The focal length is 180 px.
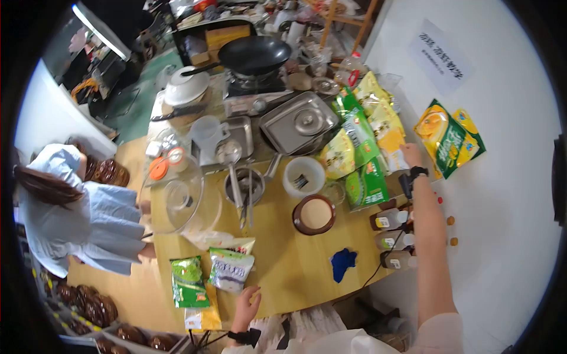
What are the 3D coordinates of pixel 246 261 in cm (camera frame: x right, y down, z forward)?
(-13.7, 25.8, 52.4)

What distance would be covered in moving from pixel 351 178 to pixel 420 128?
355 mm

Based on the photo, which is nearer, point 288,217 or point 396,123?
point 396,123

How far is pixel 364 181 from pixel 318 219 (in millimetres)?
210

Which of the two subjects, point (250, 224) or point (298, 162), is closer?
point (250, 224)

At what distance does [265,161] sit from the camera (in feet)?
1.99

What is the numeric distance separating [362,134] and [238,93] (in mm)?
563

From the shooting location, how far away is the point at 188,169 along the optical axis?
62.5cm

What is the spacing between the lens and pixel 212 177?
651 millimetres

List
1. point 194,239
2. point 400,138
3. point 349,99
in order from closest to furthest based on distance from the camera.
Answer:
point 194,239 → point 400,138 → point 349,99

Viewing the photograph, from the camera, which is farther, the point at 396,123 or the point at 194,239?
the point at 396,123

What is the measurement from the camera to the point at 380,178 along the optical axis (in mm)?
551

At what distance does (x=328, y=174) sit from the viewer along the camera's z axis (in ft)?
2.23

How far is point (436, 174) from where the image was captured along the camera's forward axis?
0.55 m

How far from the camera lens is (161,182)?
61.1 centimetres

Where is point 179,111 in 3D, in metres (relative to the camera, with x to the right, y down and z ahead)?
(-0.491, -0.309, 0.658)

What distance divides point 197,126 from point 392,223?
79.5 centimetres

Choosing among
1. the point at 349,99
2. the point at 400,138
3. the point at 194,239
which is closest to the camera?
the point at 194,239

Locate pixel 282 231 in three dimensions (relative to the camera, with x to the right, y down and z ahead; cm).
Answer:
(-2.8, 18.8, 65.8)

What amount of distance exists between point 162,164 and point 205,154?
23.3 centimetres

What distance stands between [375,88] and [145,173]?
103.1cm

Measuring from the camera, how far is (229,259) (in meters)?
0.52

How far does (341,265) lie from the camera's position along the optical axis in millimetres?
622
